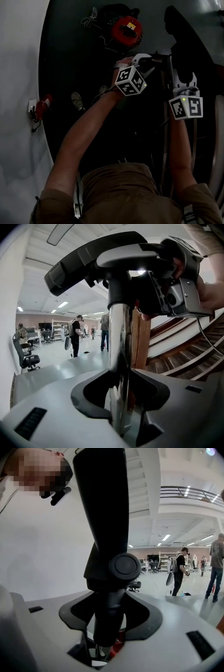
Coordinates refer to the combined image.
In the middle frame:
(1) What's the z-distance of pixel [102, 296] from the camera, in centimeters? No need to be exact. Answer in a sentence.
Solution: Seen from the camera, pixel [102, 296] lies at a depth of 262 centimeters.
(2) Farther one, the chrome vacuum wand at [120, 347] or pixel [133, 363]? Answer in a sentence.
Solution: Checking the chrome vacuum wand at [120, 347] against pixel [133, 363], the farther from the camera turns out to be pixel [133, 363].
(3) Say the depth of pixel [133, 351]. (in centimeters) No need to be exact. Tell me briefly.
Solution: The distance between the lens and pixel [133, 351] is 43 centimeters.
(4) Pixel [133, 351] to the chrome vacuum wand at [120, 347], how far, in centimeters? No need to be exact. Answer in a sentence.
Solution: The 3D distance between pixel [133, 351] and the chrome vacuum wand at [120, 347] comes to 38 centimeters.
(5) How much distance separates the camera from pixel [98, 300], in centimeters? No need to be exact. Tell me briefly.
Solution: Pixel [98, 300] has a depth from the camera of 333 centimeters.
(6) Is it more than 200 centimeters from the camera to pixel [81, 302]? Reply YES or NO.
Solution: YES
